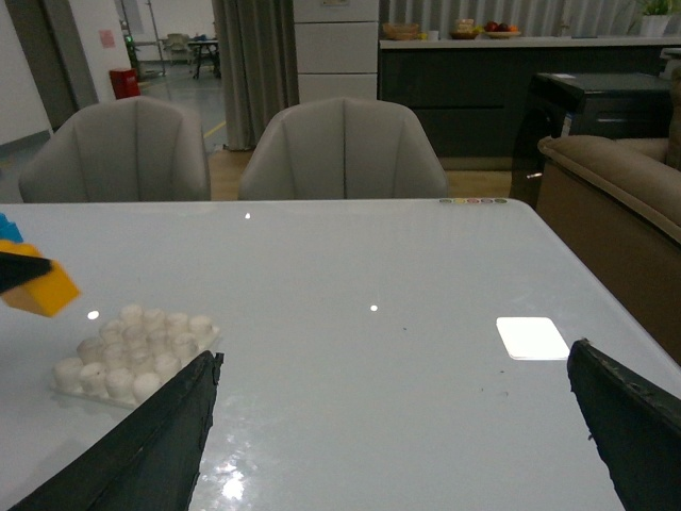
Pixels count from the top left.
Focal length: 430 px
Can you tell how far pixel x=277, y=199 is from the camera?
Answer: approx. 96.8 centimeters
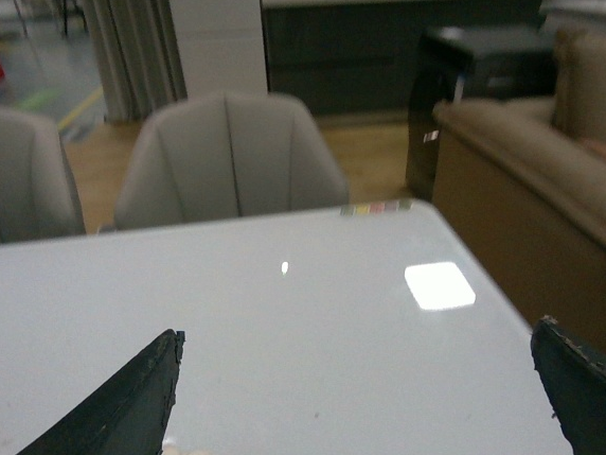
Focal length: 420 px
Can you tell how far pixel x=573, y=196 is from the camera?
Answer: approx. 101.5 centimeters
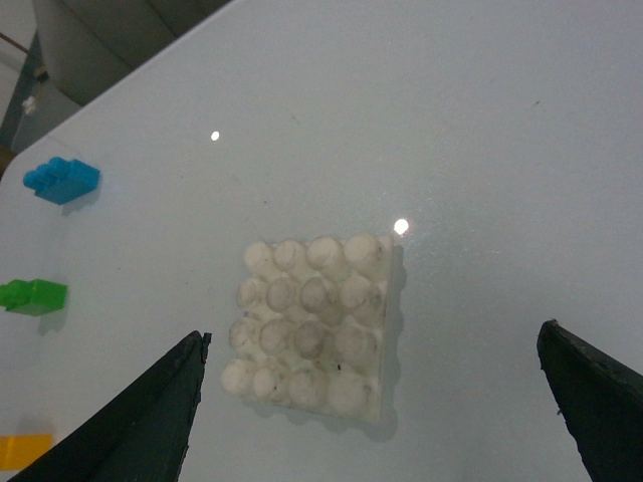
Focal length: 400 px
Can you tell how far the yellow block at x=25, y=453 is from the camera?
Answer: approx. 40.6 centimeters
